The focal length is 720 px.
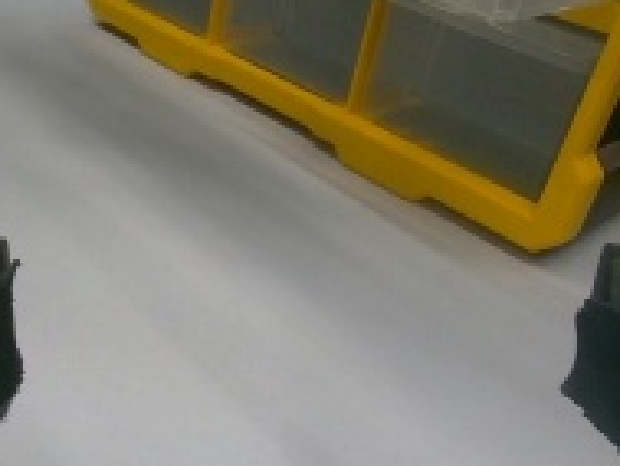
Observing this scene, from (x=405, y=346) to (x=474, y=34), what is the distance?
15.3 cm

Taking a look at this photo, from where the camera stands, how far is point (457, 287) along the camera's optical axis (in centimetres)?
32.4

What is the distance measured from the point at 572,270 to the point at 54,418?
25.3cm

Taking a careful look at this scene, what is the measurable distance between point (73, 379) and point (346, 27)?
0.254 meters

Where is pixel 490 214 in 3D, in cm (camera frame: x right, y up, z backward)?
(8.5, 0.9, -35.4)

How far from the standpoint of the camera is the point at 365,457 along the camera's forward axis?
0.745ft

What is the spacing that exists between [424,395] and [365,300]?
0.055 meters

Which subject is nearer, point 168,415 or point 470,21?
point 168,415

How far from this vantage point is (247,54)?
0.455 meters

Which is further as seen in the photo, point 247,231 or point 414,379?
point 247,231

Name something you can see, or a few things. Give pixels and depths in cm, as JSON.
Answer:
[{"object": "organizer", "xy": [447, 159], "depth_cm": 37.7}]

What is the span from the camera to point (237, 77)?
45.1cm

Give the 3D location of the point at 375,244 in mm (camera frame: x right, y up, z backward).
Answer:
(30, -5, -342)

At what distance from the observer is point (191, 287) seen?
0.283m

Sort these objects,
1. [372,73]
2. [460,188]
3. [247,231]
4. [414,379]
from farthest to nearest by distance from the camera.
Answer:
[372,73] > [460,188] > [247,231] > [414,379]

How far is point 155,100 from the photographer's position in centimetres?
44.0

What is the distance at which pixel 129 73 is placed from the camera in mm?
472

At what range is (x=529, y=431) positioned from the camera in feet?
0.833
